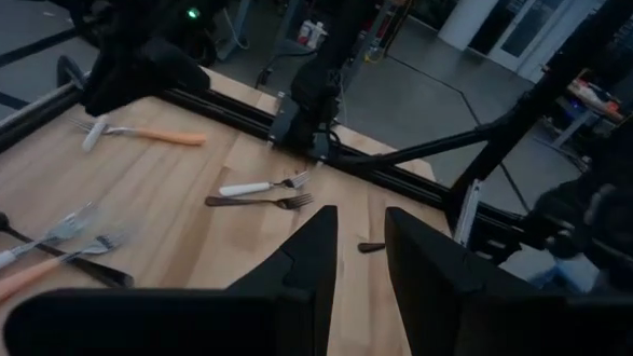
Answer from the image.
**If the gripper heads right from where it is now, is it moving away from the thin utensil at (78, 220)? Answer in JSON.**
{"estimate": true}

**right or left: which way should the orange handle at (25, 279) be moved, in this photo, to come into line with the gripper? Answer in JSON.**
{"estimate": "right"}

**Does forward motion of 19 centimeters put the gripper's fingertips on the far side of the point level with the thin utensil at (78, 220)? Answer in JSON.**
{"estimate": false}

